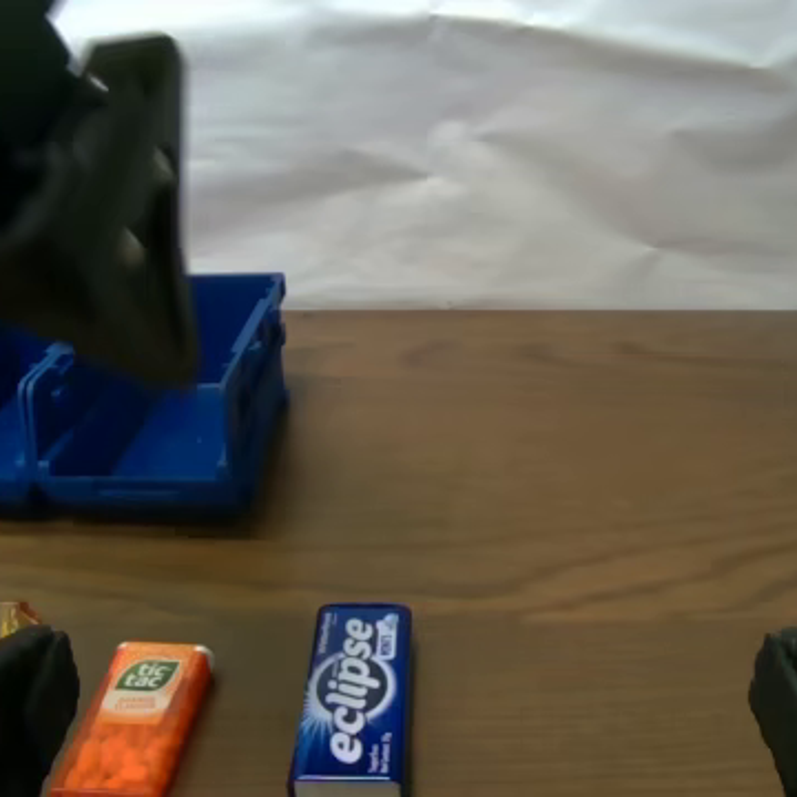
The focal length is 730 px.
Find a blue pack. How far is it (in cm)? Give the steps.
Pixel: (350, 749)
Opposite edges: (305, 699), (409, 703)
Span in the image = sqrt((409 - 305)^2 + (703 - 699)^2) = 104 px
Physical span: about 3.7 cm
Depth = focal length * physical span / span in the image = 730 * 3.7 / 104 = 26.0 cm
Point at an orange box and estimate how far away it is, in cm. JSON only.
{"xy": [133, 729], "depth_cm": 25.9}
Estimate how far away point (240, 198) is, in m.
0.566
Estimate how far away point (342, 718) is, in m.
0.252
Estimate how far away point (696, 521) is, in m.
0.381
